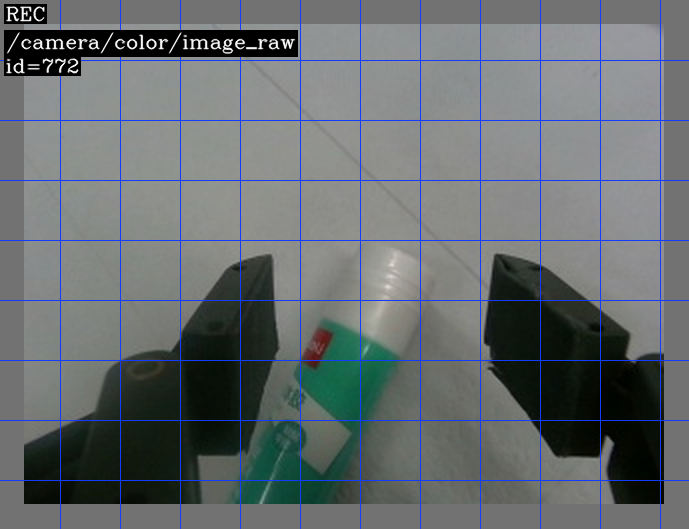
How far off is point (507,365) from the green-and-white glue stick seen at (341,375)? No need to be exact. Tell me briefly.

41 mm or so.

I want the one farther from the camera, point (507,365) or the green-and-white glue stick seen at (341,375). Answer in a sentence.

I'd go with the green-and-white glue stick seen at (341,375).

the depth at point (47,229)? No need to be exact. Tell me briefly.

159 mm, roughly.

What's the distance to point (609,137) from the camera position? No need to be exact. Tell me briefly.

Close to 152 mm.

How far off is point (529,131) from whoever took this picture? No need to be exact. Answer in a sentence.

The depth is 155 mm.

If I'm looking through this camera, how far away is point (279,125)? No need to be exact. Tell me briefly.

Looks like 164 mm.

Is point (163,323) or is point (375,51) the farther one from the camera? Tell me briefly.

Farther: point (375,51)

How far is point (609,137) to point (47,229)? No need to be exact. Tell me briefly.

roughly 206 mm

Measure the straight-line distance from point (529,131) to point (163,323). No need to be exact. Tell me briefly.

Best guess: 144 mm.

